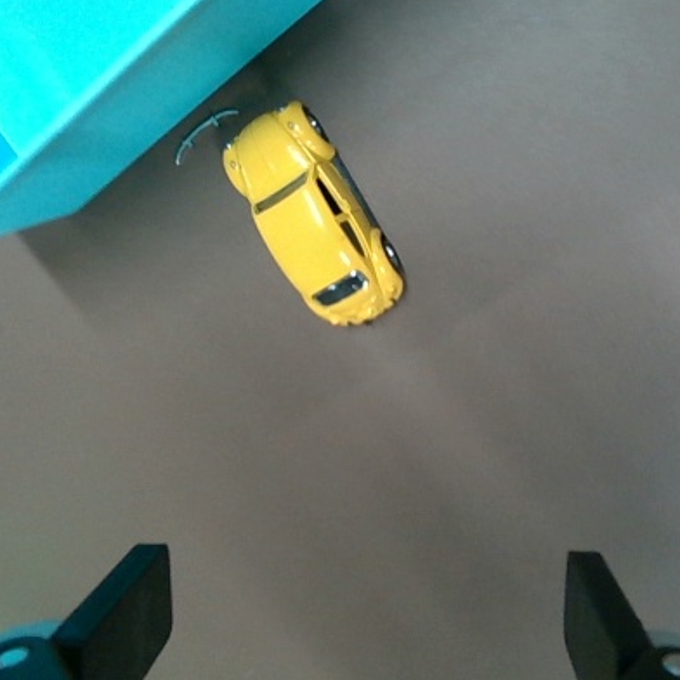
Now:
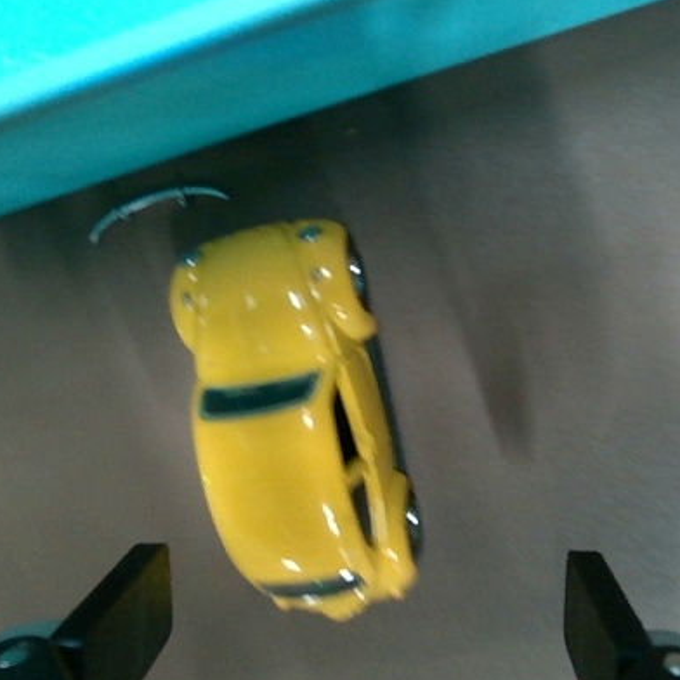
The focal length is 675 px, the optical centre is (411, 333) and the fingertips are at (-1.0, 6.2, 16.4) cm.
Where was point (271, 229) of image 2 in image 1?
[264, 114]
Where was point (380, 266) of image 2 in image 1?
[330, 120]
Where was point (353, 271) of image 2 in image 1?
[312, 123]
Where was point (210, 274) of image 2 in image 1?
[240, 147]
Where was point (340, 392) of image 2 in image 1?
[321, 180]
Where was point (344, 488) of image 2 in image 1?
[337, 226]
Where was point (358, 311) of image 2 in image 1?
[322, 143]
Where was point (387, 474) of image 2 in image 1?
[363, 222]
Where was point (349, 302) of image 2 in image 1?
[315, 139]
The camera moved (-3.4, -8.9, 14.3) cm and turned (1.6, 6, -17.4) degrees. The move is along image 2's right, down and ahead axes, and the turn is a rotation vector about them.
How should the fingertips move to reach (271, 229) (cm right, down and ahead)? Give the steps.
Match in image 1: (264, 114)
Lens distortion: small
Corrected for the turn = (264, 114) rotated by (-1.6, -6, 17.4) degrees = (262, 85)
Parallax in y = 85 - 229 = -144 px
Pixels from centre = 85 - 333 = -248 px
Depth = (focal length * move down - pixels from centre * move ahead) / parallax = (675 * (-8.9) - (-248) * 14.3) / (-144) = (-6007.5 - (-3546.4)) / (-144) = -2461.1 / (-144) = 17.1 cm
Right of the camera = (x - centre x) * depth / focal length = (271 - 411) * 17.1 / 675 = -3.5 cm
Down from the camera = (y - centre y) * depth / focal length = (229 - 333) * 17.1 / 675 = -2.6 cm
Offset = (right, down, depth) - fingertips = (-3.5, -2.6, 17.1) - (-1.0, 6.2, 16.4) = (-2.5, -8.8, 0.7) cm
Between the fingers? no
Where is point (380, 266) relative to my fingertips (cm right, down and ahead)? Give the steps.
Match in image 1: (330, 120)
Lens distortion: small
Corrected for the turn = (330, 120) rotated by (-1.6, -6, 17.4) degrees = (325, 113)
Parallax in y = 113 - 266 = -153 px
Pixels from centre = 113 - 333 = -220 px
Depth = (focal length * move down - pixels from centre * move ahead) / parallax = (675 * (-8.9) - (-220) * 14.3) / (-153) = (-6007.5 - (-3146)) / (-153) = -2861.5 / (-153) = 18.7 cm
Right of the camera = (x - centre x) * depth / focal length = (380 - 411) * 18.7 / 675 = -0.9 cm
Down from the camera = (y - centre y) * depth / focal length = (266 - 333) * 18.7 / 675 = -1.9 cm
Offset = (right, down, depth) - fingertips = (-0.9, -1.9, 18.7) - (-1.0, 6.2, 16.4) = (0.1, -8.1, 2.3) cm
Between the fingers? no
